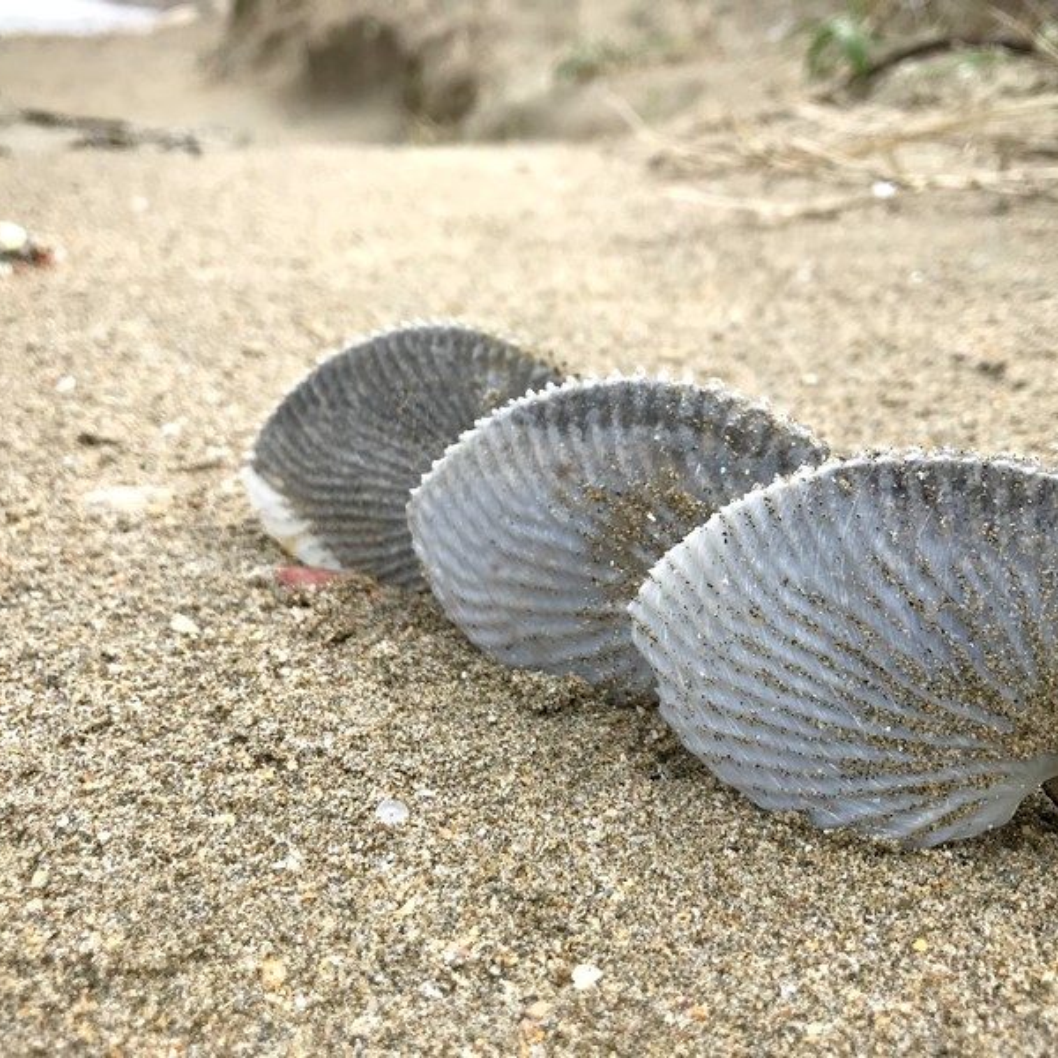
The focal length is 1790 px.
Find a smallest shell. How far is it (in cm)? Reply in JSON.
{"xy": [376, 439], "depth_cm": 26.2}
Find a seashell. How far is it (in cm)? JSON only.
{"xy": [949, 649], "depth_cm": 20.2}
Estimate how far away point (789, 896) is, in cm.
20.6
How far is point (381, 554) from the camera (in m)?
0.26
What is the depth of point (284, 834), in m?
0.21
